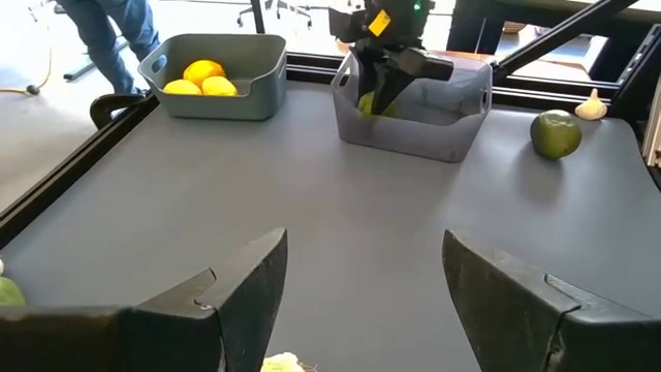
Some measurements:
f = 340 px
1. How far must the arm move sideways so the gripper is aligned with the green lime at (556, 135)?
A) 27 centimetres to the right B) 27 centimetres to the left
A
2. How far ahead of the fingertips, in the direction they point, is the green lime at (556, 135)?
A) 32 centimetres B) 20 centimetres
A
